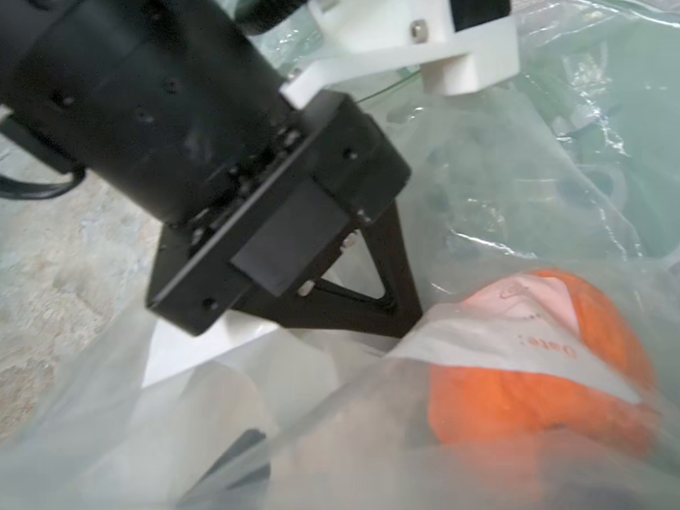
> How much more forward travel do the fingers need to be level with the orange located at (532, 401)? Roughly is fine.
21 mm
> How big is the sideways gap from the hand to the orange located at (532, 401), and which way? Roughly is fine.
right 41 mm
